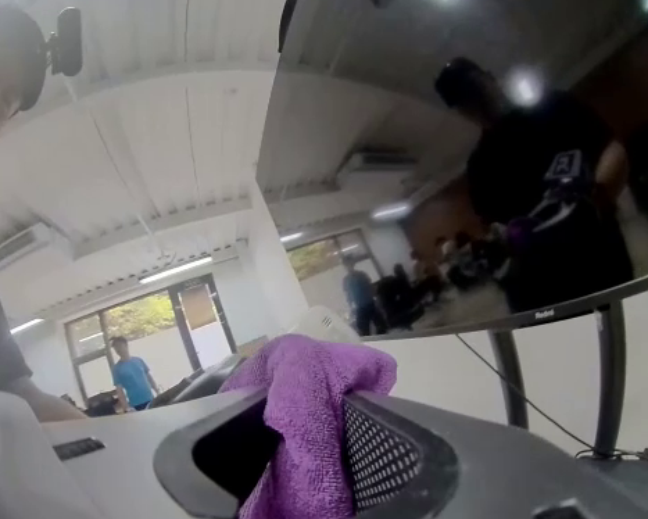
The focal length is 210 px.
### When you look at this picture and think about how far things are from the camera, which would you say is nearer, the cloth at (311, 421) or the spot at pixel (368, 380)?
cloth at (311, 421)

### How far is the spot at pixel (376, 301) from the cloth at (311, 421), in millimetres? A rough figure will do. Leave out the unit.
338

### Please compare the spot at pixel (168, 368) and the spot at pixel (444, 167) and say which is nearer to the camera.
spot at pixel (444, 167)

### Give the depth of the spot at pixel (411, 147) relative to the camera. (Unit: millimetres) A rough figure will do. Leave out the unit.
251

